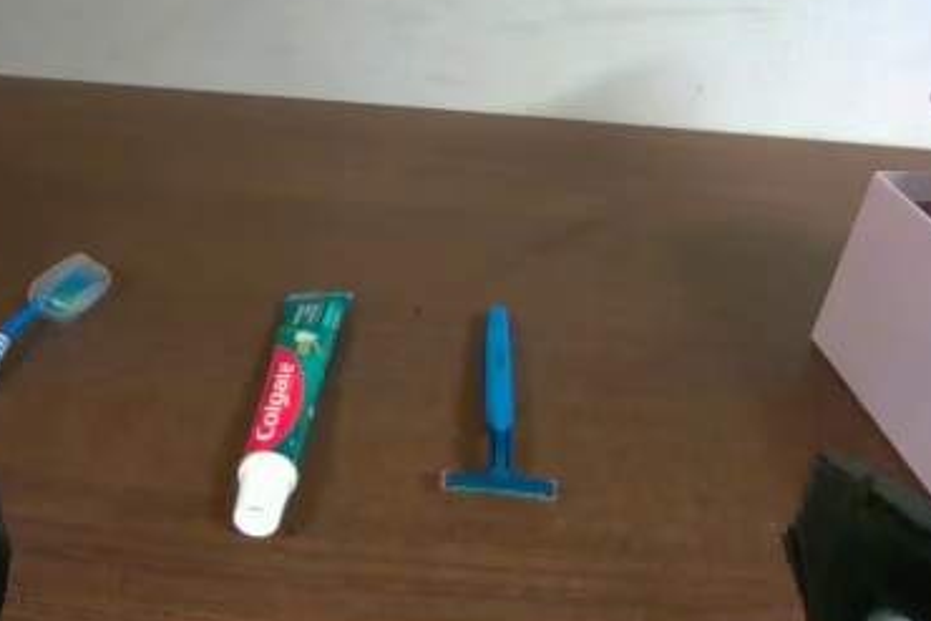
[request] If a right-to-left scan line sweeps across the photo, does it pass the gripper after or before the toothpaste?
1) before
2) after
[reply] 1)
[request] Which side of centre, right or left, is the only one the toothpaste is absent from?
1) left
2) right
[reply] 2)
